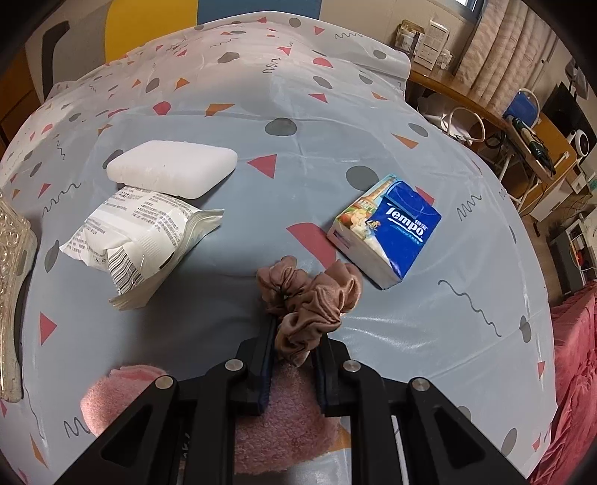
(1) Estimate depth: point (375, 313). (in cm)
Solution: About 13.3 cm.
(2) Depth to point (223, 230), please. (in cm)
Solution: About 14.7 cm.
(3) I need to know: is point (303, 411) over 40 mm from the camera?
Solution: Yes.
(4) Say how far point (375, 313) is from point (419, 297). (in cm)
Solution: About 3.9 cm.
